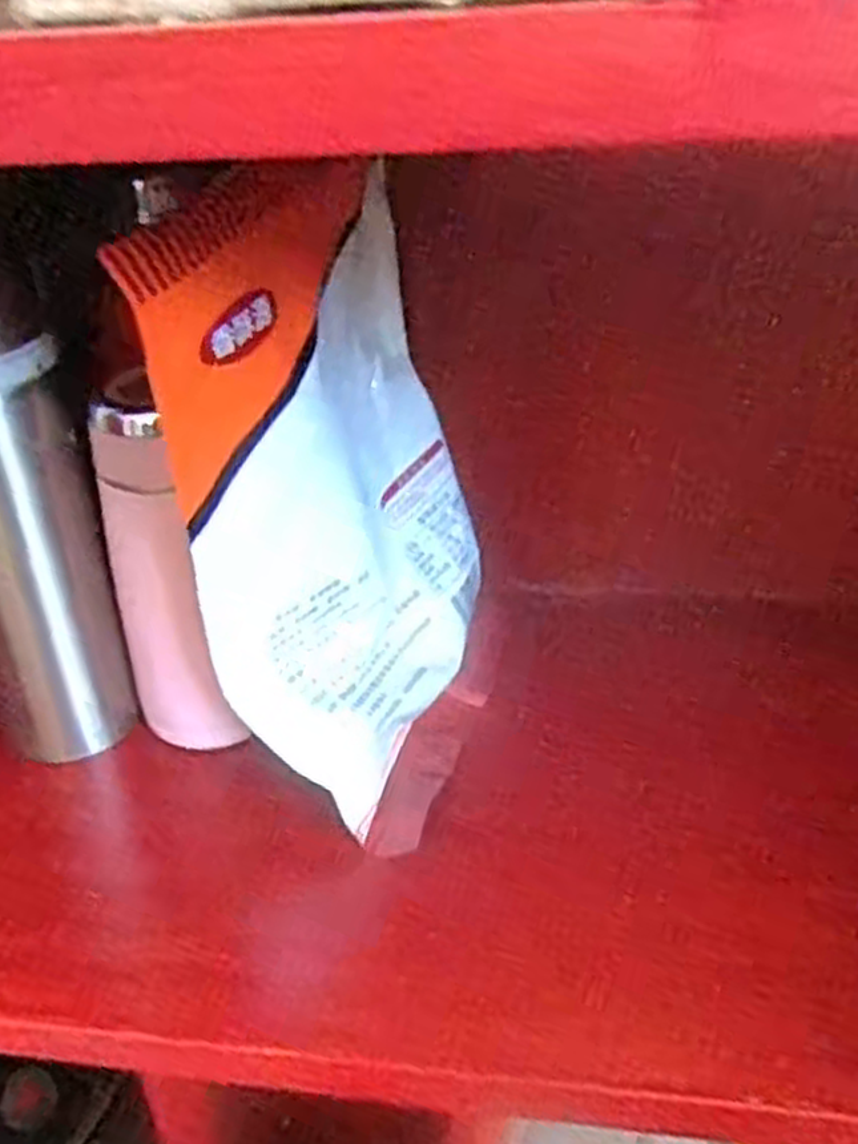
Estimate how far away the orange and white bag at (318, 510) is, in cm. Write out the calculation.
Endpoints: (230, 170), (402, 854)
Actual size ≈ 28.5 cm
Apparent size = sqrt((402 - 230)^2 + (854 - 170)^2) = 705 px
Focal length ≈ 1020 px
Distance = focal length * actual size / apparent size = 1020 * 28.5 / 705 = 41.2 cm
